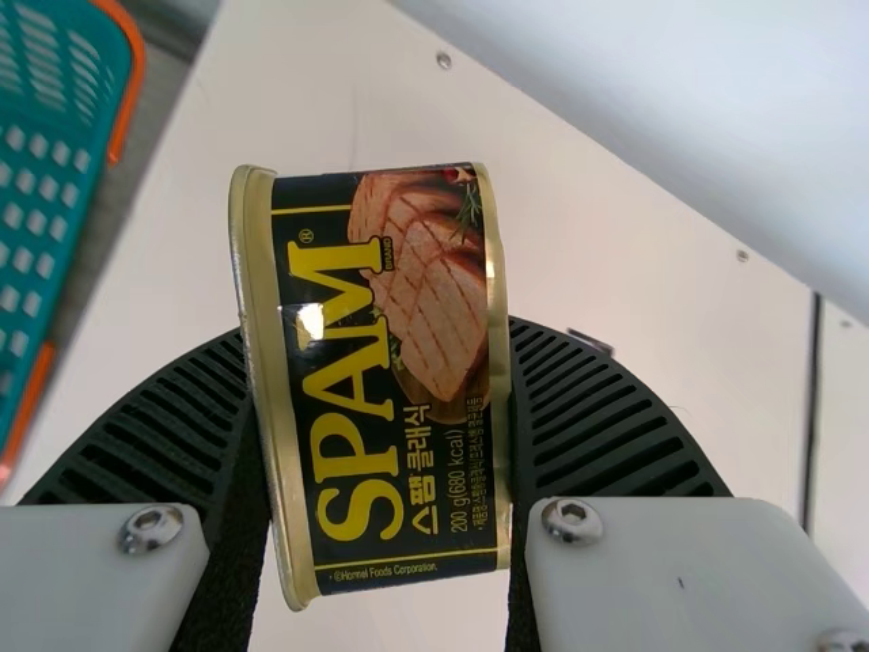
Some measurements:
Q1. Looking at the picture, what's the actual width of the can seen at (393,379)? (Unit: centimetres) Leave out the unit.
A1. 4.7

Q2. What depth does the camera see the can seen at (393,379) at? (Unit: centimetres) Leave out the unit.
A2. 9.5

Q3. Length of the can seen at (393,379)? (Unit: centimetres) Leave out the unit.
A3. 7.8

